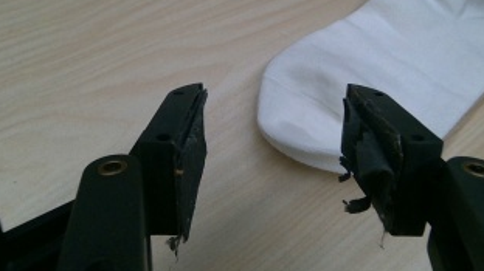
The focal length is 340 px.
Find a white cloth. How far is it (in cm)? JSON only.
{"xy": [425, 45], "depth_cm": 19.6}
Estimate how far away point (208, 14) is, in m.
0.20
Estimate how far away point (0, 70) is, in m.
0.16
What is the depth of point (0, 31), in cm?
17.3
